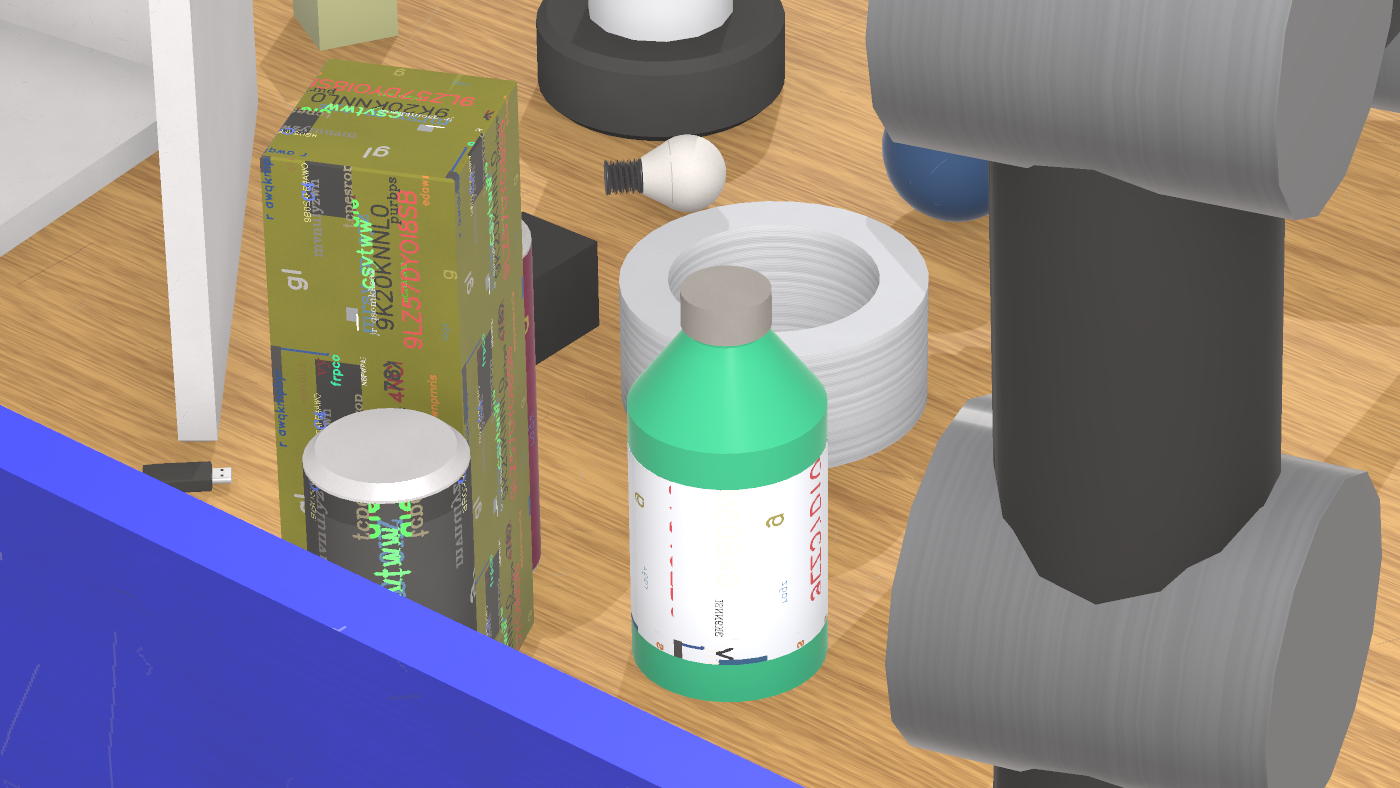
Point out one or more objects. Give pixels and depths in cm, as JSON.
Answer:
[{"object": "bulb", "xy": [672, 174], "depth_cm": 226.4}]

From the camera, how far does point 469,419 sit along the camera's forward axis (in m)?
1.928

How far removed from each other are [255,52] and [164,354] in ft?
0.771

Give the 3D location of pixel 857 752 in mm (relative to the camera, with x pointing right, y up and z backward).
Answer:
(52, -118, -1973)

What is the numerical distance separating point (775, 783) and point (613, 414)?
85.0cm

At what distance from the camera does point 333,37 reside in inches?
94.32

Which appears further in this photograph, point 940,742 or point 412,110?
point 412,110

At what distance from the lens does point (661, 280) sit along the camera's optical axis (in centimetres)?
214.3

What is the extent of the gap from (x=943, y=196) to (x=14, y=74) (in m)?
0.381

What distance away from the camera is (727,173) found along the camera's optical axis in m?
2.307

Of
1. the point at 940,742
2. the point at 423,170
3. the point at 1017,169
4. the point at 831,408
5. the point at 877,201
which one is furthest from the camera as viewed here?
the point at 877,201

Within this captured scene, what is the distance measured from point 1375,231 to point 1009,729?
572 millimetres

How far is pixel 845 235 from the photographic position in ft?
7.115

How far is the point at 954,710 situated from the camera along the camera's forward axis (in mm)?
1743

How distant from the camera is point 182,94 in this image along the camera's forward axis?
2.066 meters

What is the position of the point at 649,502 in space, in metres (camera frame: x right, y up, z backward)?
(-0.017, -0.036, -1.973)

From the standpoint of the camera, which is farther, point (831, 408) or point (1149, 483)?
point (831, 408)

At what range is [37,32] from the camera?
2.385m
